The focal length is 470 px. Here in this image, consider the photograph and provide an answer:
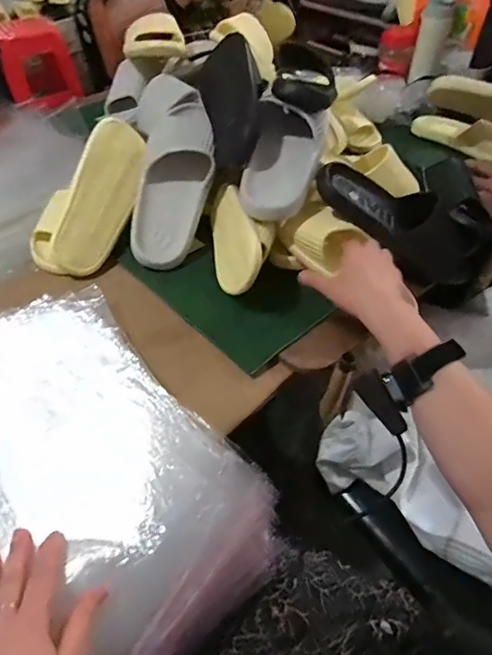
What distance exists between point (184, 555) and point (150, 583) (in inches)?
1.44

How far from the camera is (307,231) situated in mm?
653

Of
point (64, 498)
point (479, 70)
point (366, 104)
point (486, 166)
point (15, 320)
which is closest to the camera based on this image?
point (64, 498)

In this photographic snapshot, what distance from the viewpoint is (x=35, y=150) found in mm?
885

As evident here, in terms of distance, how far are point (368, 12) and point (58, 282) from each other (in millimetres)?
1303

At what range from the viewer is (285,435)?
850mm

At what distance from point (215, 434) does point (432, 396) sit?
238 mm

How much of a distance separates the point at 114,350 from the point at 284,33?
3.400 ft

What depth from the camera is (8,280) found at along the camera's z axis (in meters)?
0.748

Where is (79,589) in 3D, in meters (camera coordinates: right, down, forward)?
(-0.141, 0.223, 0.414)

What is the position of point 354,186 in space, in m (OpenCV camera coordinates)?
(0.156, -0.203, 0.666)

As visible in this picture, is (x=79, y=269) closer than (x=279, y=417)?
Yes

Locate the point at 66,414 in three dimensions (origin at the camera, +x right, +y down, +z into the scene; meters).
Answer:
(-0.197, 0.095, 0.528)

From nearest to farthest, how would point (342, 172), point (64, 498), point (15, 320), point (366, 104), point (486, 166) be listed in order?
point (64, 498) → point (15, 320) → point (342, 172) → point (486, 166) → point (366, 104)

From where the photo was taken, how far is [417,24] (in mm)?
1164

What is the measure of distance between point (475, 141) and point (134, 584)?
3.307 ft

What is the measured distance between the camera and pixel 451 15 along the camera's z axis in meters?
1.095

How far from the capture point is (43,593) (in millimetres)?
407

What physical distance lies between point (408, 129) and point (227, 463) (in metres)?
0.959

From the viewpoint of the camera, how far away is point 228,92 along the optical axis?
68.4 cm

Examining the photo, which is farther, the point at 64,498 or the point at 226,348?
the point at 226,348

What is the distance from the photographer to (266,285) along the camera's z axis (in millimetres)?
684

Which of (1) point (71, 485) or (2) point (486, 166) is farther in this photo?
(2) point (486, 166)
